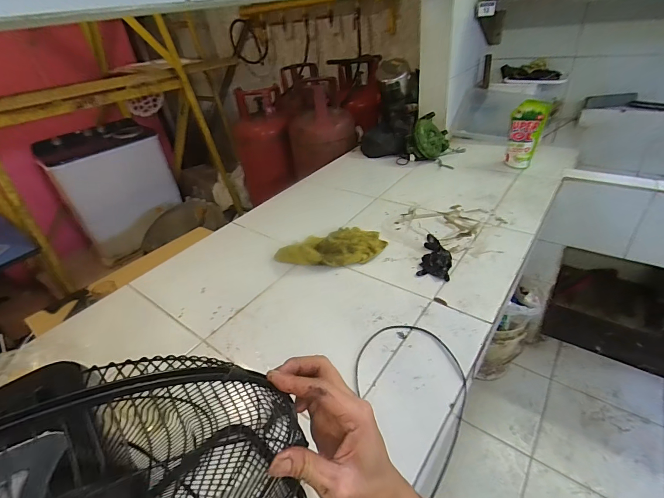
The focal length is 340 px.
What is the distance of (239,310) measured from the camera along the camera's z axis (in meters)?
0.905

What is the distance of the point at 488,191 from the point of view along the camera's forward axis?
133.4 cm

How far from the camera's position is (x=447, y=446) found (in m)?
0.588

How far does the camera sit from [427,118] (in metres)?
1.627

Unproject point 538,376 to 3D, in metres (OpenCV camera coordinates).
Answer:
(1.041, 0.644, 1.699)

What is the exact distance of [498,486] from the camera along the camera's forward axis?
128.0 cm

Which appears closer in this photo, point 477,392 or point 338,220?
point 338,220

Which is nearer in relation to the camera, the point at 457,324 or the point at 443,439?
the point at 443,439

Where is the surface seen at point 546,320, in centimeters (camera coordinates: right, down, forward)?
(118.4, 39.2, 186.0)

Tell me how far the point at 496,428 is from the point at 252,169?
1.924 meters

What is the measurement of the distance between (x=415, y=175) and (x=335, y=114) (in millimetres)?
590

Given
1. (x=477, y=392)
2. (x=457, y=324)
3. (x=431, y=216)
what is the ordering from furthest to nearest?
(x=477, y=392)
(x=431, y=216)
(x=457, y=324)

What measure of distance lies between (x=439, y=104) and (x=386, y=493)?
1.791 meters

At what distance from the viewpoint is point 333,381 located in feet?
1.022

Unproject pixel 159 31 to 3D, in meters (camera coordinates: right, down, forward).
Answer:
(-1.052, -1.331, 2.061)

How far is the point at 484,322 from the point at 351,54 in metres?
2.471

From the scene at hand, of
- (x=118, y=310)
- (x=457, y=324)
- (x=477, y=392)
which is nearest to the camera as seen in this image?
(x=457, y=324)

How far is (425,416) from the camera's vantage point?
2.018 feet

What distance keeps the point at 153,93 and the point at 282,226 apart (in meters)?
1.602

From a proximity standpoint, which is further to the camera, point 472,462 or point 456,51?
point 456,51

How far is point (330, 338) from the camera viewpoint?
78.6 centimetres

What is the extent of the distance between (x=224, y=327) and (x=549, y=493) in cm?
137.0

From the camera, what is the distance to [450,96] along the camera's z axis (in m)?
1.745
